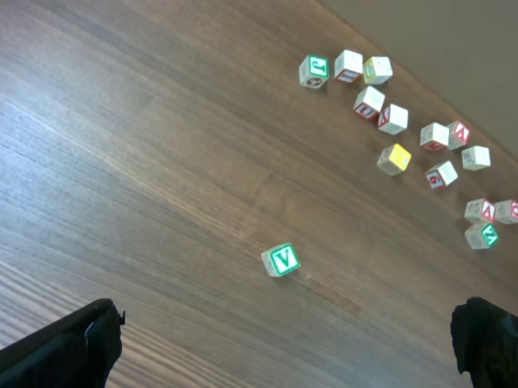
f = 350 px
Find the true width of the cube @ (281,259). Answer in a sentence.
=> Measured across, the cube @ (281,259) comes to 1.4 inches.
